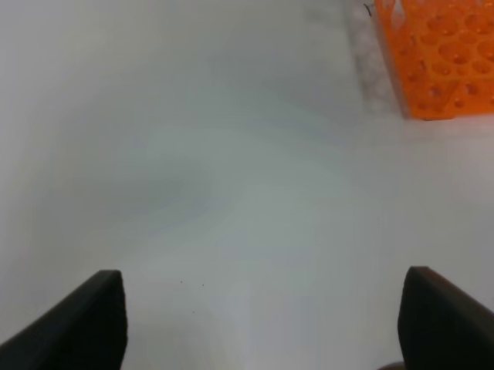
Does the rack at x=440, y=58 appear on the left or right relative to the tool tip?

Right

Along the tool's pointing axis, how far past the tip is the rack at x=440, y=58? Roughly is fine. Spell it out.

Thirty-two centimetres

